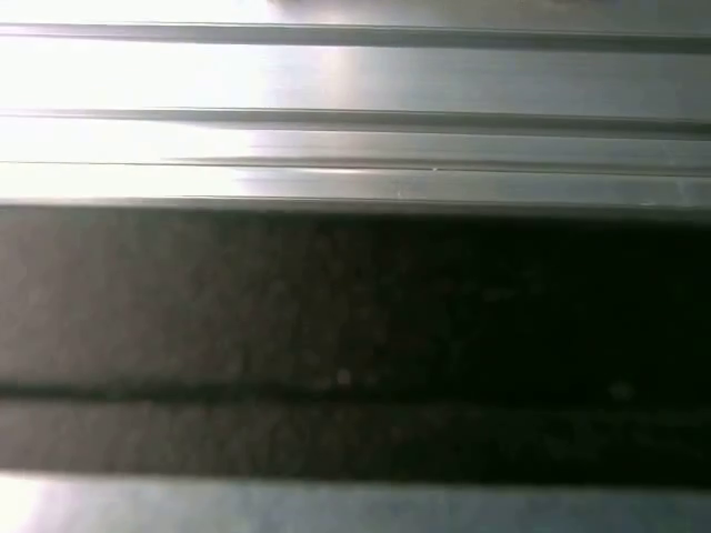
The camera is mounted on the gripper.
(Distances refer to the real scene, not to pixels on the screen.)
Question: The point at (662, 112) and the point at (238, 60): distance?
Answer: 7.6 inches

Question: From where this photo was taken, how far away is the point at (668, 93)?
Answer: 7.7 inches

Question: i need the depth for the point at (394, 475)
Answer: 6.4 inches

